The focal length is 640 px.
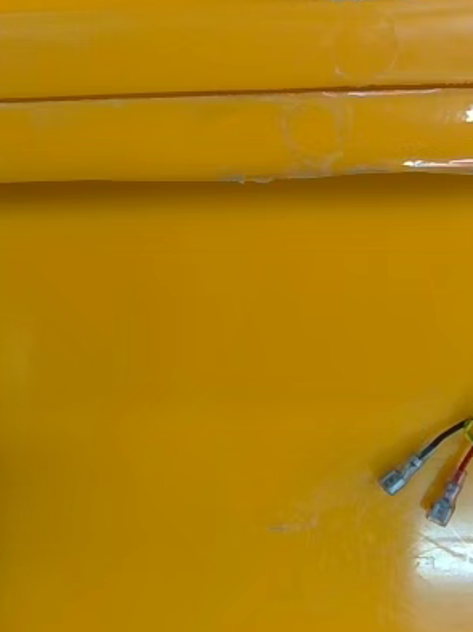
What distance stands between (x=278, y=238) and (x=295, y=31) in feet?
0.275

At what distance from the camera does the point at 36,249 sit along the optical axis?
198mm

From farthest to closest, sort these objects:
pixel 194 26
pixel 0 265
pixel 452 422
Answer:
1. pixel 452 422
2. pixel 0 265
3. pixel 194 26

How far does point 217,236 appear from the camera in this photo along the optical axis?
20.0 centimetres

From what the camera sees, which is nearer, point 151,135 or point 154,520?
point 151,135

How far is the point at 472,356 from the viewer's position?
21.6cm

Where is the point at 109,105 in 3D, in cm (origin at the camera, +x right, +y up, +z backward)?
(-2.5, 4.1, -12.4)

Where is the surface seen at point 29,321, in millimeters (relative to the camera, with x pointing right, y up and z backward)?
(-69, -2, -206)

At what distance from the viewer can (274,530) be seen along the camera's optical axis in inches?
9.27

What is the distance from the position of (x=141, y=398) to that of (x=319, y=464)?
6.8 cm

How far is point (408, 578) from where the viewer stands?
245 millimetres

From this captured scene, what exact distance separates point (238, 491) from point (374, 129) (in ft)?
0.474

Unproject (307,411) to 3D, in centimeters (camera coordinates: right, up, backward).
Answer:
(2.4, -3.3, -22.0)

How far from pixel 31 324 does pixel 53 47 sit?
0.107m

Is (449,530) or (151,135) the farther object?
(449,530)

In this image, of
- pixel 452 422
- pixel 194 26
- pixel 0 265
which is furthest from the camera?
pixel 452 422

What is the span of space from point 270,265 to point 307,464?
74mm

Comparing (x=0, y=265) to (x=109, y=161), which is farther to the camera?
(x=0, y=265)

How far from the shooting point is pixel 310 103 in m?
0.127

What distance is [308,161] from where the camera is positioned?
0.428 ft

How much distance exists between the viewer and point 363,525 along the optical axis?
23.6 cm

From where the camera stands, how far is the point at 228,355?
21.2 cm

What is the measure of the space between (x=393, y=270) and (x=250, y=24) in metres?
0.104
